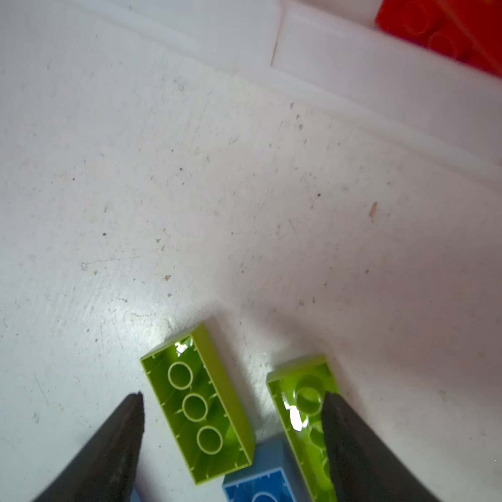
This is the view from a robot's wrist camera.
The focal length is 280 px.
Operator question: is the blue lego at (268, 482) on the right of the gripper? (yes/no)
Yes
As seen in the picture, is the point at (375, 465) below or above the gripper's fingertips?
Below
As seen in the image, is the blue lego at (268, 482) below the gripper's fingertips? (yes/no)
Yes
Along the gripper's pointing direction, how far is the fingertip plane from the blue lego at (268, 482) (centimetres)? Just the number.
1.0
